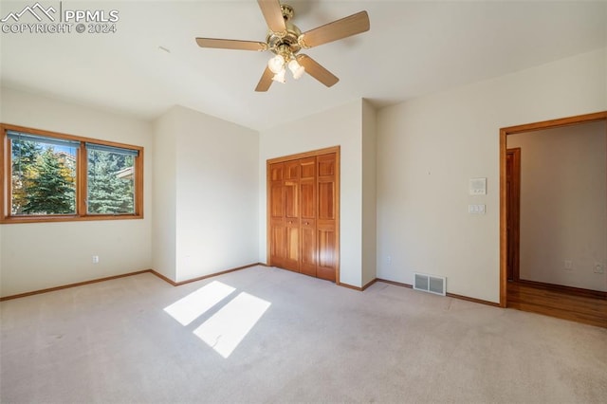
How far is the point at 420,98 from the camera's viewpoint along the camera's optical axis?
3312mm

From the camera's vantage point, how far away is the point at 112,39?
2.15 metres

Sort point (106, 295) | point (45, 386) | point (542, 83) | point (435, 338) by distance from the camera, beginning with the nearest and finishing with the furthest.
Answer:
point (45, 386), point (435, 338), point (542, 83), point (106, 295)

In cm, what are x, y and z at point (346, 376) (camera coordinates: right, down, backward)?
(31, 125, -166)

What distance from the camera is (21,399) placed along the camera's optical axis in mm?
1453

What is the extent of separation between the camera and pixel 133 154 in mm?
4094

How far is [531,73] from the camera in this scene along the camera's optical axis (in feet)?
8.52

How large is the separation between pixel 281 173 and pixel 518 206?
396 centimetres

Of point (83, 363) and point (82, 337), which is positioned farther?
point (82, 337)

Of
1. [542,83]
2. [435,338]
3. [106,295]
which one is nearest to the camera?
[435,338]

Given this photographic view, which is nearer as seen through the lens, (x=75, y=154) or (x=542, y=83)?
(x=542, y=83)

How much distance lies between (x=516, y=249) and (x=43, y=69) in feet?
22.3

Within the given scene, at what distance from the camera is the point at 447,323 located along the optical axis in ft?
7.73

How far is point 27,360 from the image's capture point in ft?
5.91

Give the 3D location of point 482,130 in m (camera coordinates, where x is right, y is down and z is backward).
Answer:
(2.23, -0.89, -2.88)

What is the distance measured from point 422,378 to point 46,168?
5185 mm

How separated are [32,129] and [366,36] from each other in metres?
4.46

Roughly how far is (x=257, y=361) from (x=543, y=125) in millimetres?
3740

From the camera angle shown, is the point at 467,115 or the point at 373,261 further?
the point at 373,261

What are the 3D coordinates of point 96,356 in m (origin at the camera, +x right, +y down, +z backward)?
(-1.68, 1.25, -1.87)

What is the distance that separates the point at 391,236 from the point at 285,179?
6.90ft

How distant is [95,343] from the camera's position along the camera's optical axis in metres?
2.03

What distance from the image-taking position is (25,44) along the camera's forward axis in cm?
220
